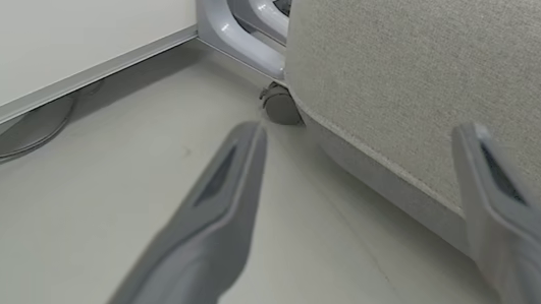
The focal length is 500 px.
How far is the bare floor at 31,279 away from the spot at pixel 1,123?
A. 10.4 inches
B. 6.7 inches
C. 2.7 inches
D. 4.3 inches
B
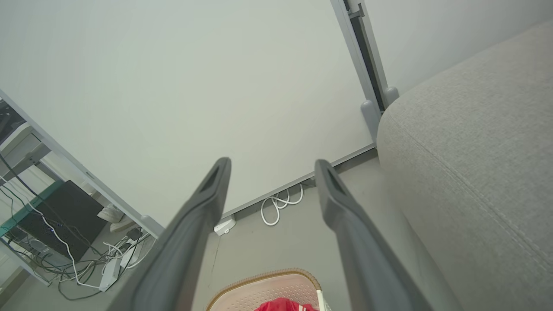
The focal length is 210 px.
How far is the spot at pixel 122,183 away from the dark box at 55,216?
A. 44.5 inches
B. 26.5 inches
A
